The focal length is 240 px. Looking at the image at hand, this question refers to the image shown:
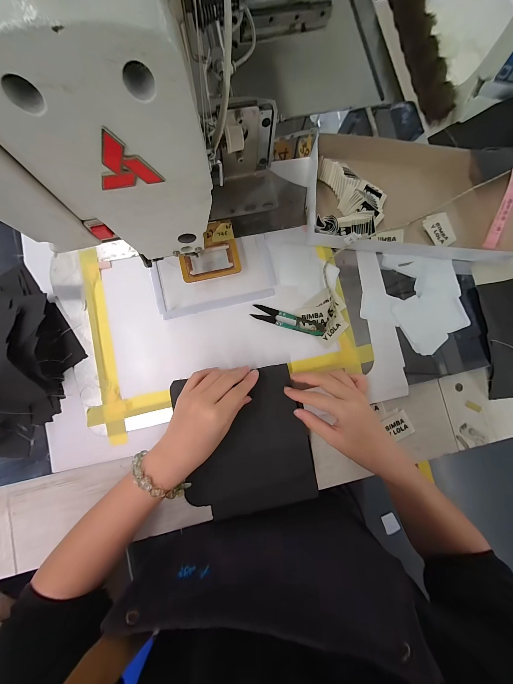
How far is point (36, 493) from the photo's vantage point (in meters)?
0.316

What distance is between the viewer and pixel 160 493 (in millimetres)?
247

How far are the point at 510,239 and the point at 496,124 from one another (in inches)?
8.02

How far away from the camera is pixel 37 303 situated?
317mm

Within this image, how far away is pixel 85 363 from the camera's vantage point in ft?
1.053

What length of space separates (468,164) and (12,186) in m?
0.543

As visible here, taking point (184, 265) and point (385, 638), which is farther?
point (184, 265)

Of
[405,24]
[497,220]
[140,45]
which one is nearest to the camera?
[140,45]

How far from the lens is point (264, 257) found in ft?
1.150

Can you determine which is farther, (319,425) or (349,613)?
(319,425)

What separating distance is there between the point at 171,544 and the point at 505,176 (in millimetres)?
690

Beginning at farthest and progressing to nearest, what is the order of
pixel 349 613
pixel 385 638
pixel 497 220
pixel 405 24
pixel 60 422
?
1. pixel 405 24
2. pixel 497 220
3. pixel 60 422
4. pixel 349 613
5. pixel 385 638

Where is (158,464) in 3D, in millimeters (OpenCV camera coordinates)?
(-106, 132, 255)

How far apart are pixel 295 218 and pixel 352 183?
95 mm

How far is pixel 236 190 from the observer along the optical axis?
0.326m

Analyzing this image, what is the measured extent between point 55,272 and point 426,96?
0.658m

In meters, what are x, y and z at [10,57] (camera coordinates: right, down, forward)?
(-0.098, -0.113, 0.094)

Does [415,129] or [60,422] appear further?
[415,129]

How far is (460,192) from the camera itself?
0.363 metres

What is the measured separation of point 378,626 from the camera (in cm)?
17.8

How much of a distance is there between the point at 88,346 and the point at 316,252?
0.350 m

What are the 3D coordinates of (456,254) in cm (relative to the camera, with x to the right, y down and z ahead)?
(30.5, -13.4, 36.0)

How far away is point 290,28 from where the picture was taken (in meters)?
0.369
